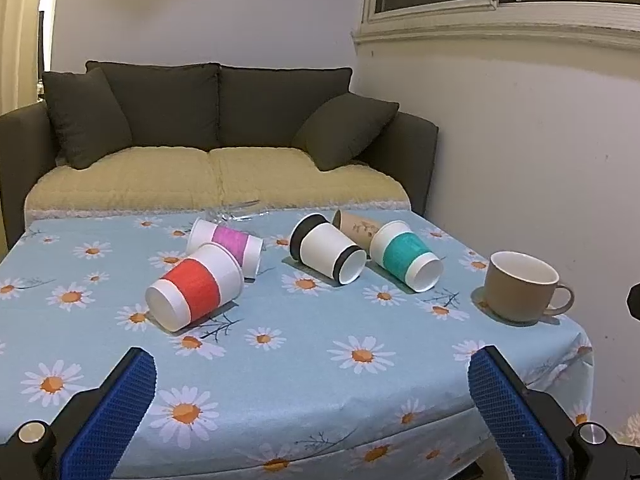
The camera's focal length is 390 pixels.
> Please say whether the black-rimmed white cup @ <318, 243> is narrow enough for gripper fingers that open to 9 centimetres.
Yes.
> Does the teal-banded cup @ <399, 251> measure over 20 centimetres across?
No.
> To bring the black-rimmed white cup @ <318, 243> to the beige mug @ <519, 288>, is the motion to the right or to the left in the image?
right
